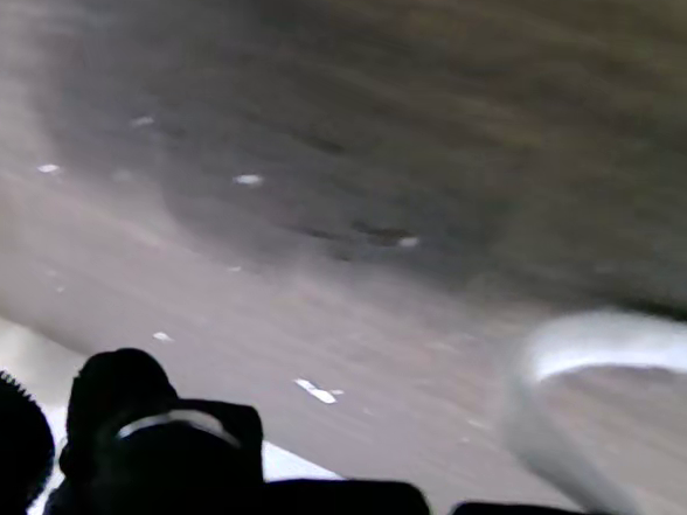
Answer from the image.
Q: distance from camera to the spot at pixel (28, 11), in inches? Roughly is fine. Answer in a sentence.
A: The depth of the spot at pixel (28, 11) is 3 in.
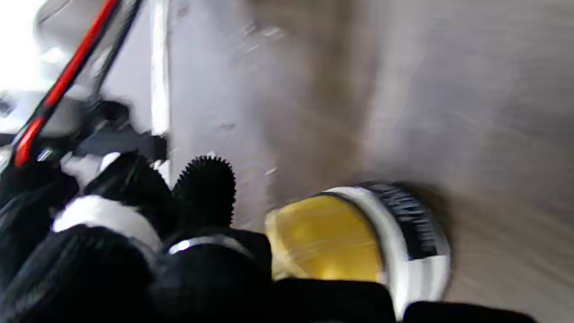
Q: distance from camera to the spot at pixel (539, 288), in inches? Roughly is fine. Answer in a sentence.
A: The depth of the spot at pixel (539, 288) is 6 in.
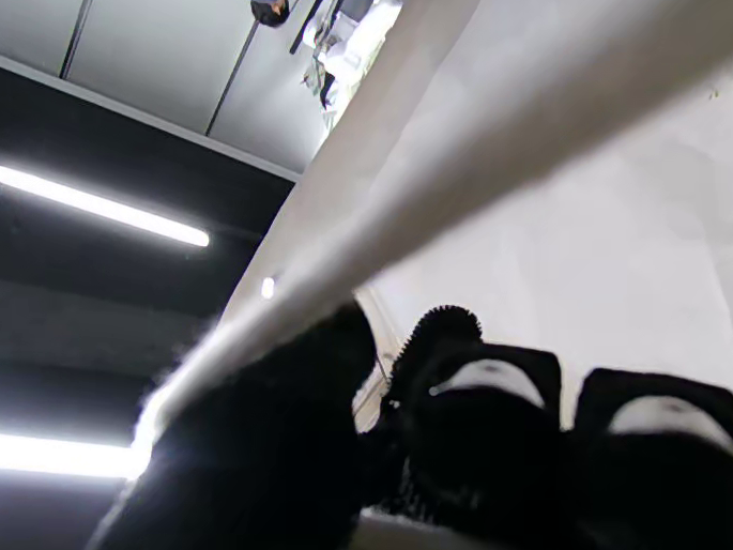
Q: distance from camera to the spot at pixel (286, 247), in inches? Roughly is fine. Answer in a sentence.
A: The depth of the spot at pixel (286, 247) is 34 in.
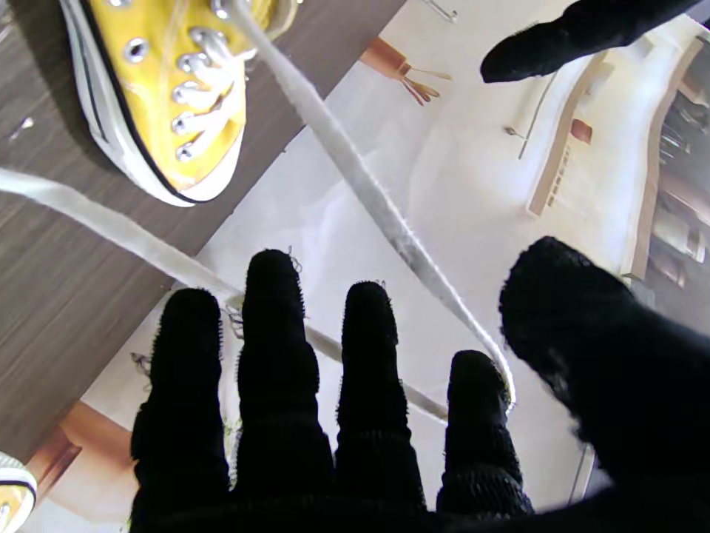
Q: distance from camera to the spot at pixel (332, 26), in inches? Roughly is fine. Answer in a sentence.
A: The depth of the spot at pixel (332, 26) is 16 in.
